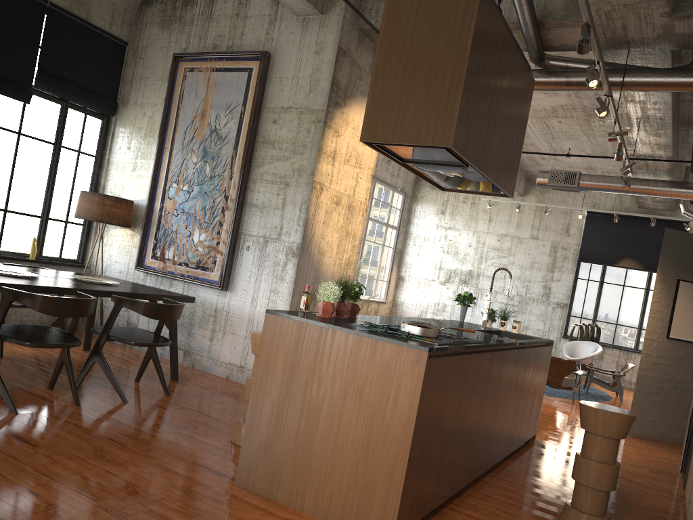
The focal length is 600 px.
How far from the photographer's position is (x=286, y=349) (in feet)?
13.6

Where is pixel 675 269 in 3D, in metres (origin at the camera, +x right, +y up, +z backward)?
(4.88, 0.14, -8.90)

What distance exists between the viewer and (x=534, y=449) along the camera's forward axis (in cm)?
693

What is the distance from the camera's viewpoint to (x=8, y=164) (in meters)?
7.88

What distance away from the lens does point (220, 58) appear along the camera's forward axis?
807cm

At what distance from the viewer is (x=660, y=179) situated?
40.2 feet

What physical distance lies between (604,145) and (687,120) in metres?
2.44

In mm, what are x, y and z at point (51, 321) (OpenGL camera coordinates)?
(-4271, -607, -8692)

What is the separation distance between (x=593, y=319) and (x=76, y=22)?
13.8 m

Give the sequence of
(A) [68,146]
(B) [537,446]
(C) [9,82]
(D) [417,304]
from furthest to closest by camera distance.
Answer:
(D) [417,304] > (A) [68,146] > (C) [9,82] > (B) [537,446]

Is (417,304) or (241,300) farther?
(417,304)

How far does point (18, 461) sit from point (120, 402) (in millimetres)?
1790

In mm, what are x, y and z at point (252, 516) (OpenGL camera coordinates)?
(-593, -1493, -3770)

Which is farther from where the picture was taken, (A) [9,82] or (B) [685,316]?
(B) [685,316]

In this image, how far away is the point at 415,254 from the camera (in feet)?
61.1

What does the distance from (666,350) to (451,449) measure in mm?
6058

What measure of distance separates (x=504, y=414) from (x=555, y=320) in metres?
11.6

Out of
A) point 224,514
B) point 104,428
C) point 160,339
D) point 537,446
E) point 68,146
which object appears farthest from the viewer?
point 68,146

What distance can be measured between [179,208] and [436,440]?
215 inches

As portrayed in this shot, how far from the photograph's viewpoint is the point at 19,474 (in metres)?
3.76

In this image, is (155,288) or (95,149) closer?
(155,288)

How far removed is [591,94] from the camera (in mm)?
9962

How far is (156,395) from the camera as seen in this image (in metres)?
6.26
